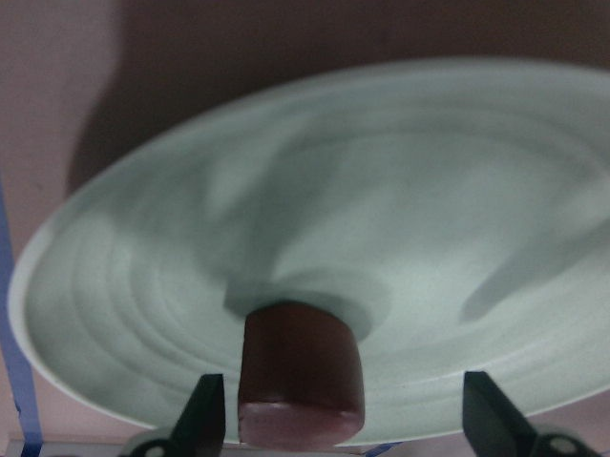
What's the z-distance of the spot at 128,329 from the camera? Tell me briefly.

The depth of the spot at 128,329 is 146 mm.

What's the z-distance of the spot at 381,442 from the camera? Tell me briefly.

The depth of the spot at 381,442 is 208 mm.

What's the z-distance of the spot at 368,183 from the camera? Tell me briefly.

The depth of the spot at 368,183 is 105 mm.

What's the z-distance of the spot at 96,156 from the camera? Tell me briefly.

The depth of the spot at 96,156 is 99 mm.

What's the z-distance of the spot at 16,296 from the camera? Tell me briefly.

The depth of the spot at 16,296 is 93 mm.

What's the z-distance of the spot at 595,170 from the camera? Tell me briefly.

The depth of the spot at 595,170 is 103 mm.

